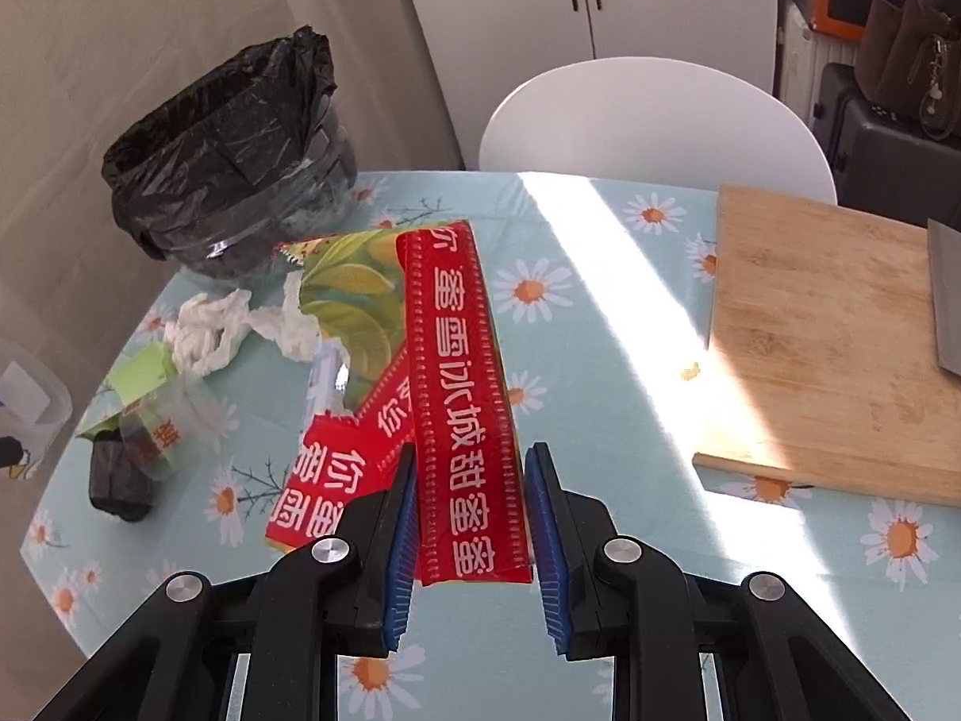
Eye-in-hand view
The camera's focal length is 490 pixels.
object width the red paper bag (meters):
0.024
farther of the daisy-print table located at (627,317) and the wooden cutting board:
daisy-print table
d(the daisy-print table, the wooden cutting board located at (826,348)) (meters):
0.147
